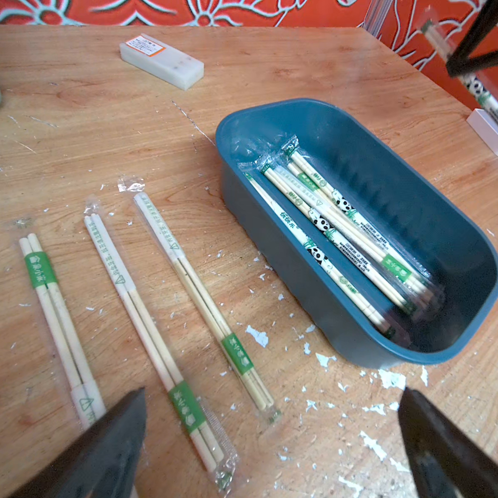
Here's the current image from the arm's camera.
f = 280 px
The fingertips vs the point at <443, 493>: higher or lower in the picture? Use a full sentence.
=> In the picture, the fingertips appear higher than the point at <443, 493>.
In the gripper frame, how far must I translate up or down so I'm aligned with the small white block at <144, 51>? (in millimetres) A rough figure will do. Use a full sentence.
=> The up/down move of the end effector in its own frame that lines it up with the small white block at <144, 51> is 132 mm up.
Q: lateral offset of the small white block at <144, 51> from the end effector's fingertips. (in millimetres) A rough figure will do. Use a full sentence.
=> In the left-right direction, the small white block at <144, 51> is displaced from the claw by 163 mm left.
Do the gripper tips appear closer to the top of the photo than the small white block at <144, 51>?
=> No.
